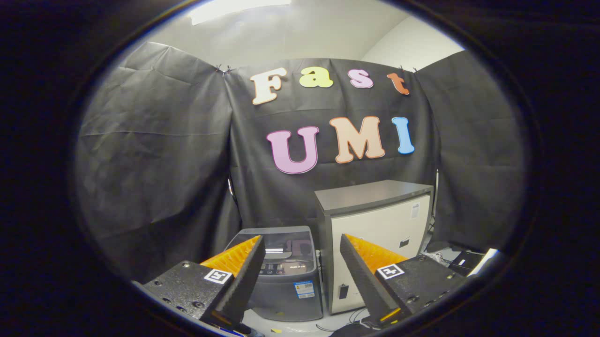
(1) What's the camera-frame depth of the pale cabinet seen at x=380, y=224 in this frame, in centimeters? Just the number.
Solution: 34.8
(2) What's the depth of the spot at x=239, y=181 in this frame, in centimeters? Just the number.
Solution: 80.7
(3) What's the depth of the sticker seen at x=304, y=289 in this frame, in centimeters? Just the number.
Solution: 37.0
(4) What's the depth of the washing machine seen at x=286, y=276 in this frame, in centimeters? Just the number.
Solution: 38.0
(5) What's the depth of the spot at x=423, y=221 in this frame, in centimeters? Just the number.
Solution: 35.6
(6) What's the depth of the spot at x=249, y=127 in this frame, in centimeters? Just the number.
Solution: 81.2
